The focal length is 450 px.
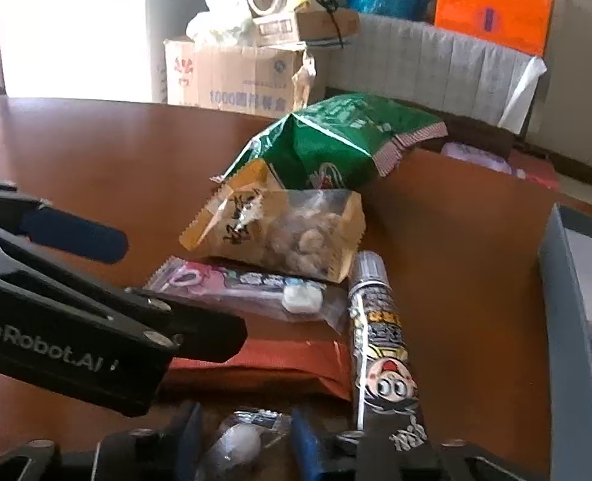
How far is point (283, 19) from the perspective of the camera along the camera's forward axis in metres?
1.323

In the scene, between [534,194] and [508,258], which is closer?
[508,258]

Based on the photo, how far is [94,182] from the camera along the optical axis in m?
0.335

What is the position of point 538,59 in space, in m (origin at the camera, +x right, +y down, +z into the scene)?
(0.890, -0.680, 1.413)

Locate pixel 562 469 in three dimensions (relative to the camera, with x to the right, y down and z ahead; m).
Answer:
(0.112, 0.087, 0.146)

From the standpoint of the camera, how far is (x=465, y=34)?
59.44 inches

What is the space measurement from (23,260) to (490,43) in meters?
1.726

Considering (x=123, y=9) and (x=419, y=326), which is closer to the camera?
(x=419, y=326)

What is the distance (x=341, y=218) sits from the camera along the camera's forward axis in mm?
259

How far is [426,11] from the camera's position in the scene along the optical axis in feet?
5.277

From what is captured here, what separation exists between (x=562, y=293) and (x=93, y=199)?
0.314 metres

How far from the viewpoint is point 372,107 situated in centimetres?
29.7

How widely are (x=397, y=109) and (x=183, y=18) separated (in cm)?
183.9

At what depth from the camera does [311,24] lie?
4.374 feet

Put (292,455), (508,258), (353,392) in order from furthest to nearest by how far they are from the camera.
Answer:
(508,258)
(353,392)
(292,455)

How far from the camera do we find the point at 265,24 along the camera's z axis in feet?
4.487

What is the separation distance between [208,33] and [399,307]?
1.470m

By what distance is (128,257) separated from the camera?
257mm

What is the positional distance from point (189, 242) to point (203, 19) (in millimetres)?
1470

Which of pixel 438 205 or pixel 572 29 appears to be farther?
pixel 572 29

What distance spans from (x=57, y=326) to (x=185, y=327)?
65 millimetres

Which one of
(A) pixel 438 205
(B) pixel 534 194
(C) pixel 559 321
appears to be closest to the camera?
(C) pixel 559 321

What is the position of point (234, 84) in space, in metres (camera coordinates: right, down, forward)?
(-0.192, -0.518, 1.444)
